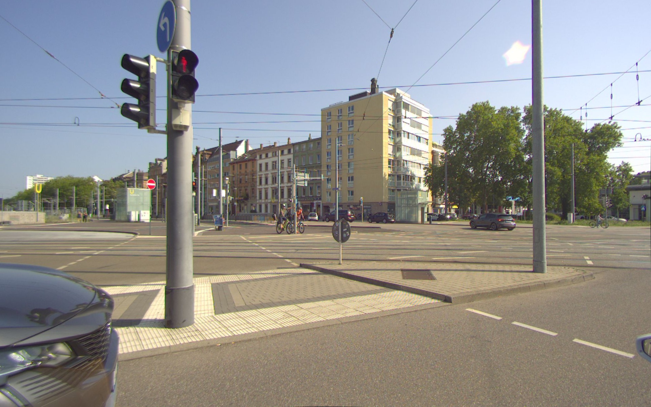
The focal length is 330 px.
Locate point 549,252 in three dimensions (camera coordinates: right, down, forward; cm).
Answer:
(753, 152, 1134)

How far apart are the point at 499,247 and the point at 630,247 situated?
544 cm

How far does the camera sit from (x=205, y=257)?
33.2 ft

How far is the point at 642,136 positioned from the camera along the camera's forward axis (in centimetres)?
1815

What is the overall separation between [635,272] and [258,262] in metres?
9.24

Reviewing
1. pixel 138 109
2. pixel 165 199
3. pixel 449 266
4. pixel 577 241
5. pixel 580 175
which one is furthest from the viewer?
pixel 580 175

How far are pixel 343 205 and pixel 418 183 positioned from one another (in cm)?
1644

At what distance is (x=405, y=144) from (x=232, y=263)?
198ft

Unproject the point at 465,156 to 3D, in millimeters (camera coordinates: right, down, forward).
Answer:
(24046, -8211, 58266)

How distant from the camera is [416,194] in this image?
44.3 meters

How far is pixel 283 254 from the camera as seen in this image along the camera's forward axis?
10795 millimetres

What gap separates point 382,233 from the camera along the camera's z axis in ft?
68.6

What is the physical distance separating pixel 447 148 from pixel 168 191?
6440cm

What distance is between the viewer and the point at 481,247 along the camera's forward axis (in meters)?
13.1

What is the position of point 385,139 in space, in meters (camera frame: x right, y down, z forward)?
(10.84, -12.02, 62.60)

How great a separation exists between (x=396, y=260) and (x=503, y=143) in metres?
50.5

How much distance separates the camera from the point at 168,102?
401 cm

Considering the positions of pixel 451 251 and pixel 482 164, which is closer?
pixel 451 251

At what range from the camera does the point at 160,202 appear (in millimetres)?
4147

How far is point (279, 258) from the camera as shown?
1018cm

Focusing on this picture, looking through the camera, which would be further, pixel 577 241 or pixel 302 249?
pixel 577 241

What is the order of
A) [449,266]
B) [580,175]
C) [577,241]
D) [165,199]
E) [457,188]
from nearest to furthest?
[165,199] → [449,266] → [577,241] → [457,188] → [580,175]
